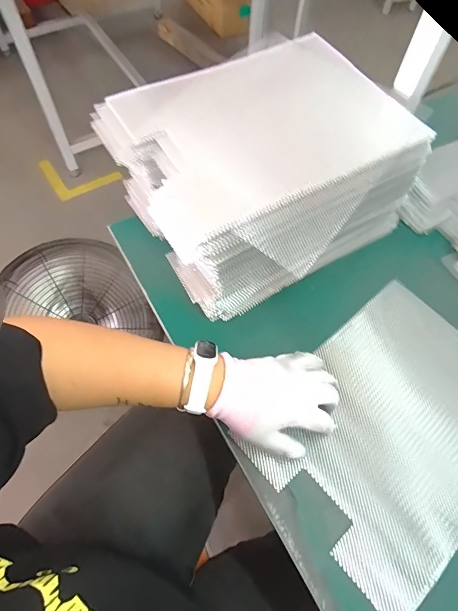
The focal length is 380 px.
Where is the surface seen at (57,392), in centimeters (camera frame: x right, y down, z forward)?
(-15.5, 7.8, 34.4)

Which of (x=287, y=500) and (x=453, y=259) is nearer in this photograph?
(x=287, y=500)

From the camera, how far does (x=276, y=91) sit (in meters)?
0.52

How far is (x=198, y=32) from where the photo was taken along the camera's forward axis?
2317 mm

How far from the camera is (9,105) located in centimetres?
192.3

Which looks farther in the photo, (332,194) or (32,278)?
(32,278)

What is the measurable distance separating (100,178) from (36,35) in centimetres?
95.2

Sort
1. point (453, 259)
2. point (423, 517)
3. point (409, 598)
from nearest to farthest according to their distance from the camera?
point (409, 598) < point (423, 517) < point (453, 259)

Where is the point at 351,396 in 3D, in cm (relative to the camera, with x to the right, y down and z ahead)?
(15.6, 11.7, 48.6)

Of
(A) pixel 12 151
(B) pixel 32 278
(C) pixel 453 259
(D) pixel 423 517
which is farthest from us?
(A) pixel 12 151

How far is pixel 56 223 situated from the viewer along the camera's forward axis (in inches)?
77.29

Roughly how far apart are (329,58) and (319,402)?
1.439ft

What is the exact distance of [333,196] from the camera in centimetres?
44.6

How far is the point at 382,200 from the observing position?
542 mm

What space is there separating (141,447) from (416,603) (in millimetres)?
350

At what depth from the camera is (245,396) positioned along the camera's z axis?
390 mm

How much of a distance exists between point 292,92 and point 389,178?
17.7 centimetres

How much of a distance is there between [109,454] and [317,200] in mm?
430

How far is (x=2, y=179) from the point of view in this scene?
77.33 inches

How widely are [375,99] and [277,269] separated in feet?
0.83

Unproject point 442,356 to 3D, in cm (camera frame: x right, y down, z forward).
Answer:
(29.0, 7.0, 51.7)

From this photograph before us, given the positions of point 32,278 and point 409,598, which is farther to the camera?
point 32,278

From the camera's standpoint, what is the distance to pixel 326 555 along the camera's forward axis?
400mm
